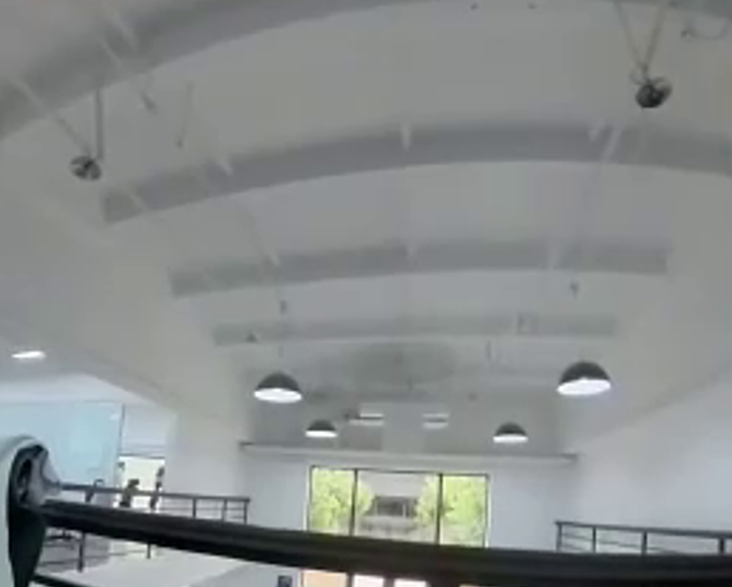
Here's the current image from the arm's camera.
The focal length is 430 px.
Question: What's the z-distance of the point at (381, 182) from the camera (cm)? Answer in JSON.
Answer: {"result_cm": 401.1}

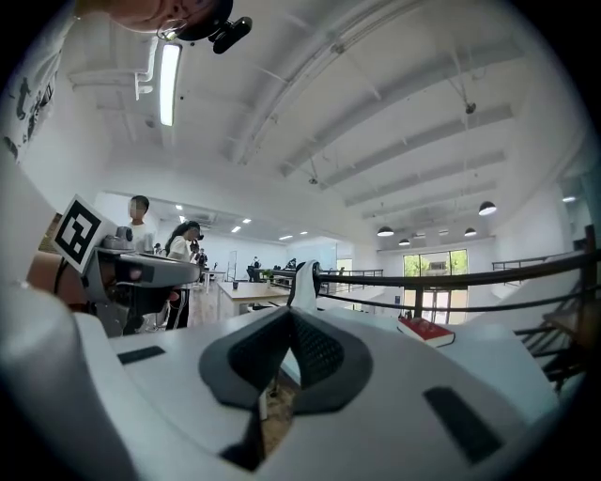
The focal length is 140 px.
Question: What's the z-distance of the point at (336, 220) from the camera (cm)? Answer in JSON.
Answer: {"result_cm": 494.8}

